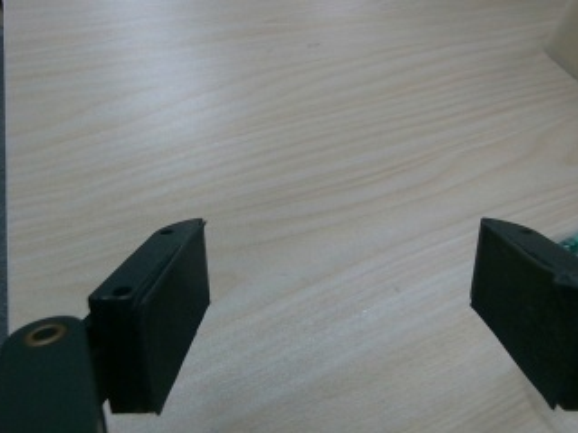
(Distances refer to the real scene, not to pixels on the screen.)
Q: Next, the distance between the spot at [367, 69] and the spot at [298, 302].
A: 17 centimetres
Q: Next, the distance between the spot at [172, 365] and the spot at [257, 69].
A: 21 centimetres
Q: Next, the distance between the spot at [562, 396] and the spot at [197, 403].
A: 11 centimetres
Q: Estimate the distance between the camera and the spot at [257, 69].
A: 25 centimetres
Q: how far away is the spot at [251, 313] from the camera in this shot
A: 16 centimetres
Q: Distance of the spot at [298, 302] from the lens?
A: 16 centimetres
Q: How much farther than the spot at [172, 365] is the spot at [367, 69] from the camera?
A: 18 centimetres
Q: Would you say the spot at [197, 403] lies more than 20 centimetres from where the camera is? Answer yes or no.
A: no
